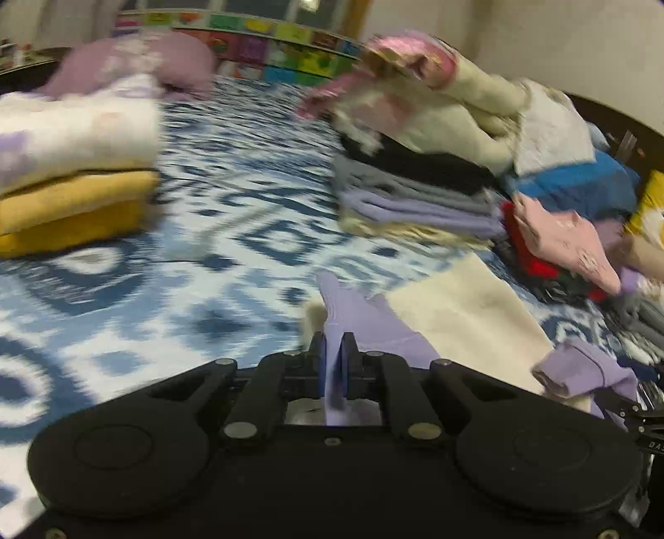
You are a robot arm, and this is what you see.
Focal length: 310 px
<question>What's the range from the camera to pixel (276,91)?</question>
<answer>134cm</answer>
<question>If I'm looking through this camera, how far away is pixel (200,390)?</question>
<answer>7cm</answer>
<question>Quick one: depth of pixel (519,182)?</question>
<answer>83cm</answer>
<question>What's the camera depth reading for pixel (76,220)?</question>
<answer>21cm</answer>
<question>Calculate the distance from pixel (276,91) to pixel (533,230).</question>
<answer>137cm</answer>
<question>Say the depth of pixel (412,455).</question>
<answer>5cm</answer>
<question>What's the distance to pixel (533,230) from the camera position?</question>
<answer>39cm</answer>
